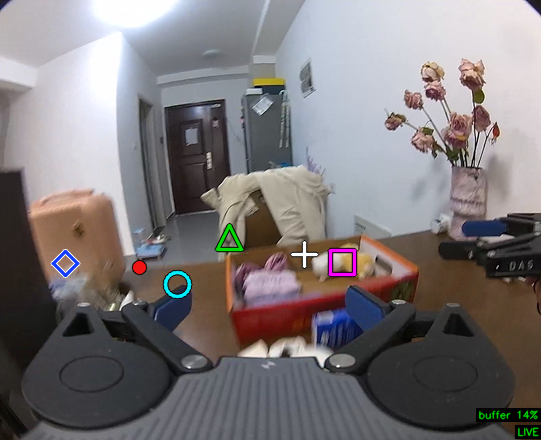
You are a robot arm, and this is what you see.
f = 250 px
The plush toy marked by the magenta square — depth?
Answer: Around 53.8 centimetres.
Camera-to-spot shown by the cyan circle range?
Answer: Around 56.8 centimetres.
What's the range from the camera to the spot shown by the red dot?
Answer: Around 243.0 centimetres.
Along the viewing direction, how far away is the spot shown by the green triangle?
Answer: Around 114.4 centimetres.
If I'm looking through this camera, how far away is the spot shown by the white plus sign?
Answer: Around 58.3 centimetres.
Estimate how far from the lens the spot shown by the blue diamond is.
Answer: Around 41.5 centimetres.
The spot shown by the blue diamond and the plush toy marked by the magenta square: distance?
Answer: Around 61.8 centimetres.
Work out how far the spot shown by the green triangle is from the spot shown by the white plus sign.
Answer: Around 62.0 centimetres.
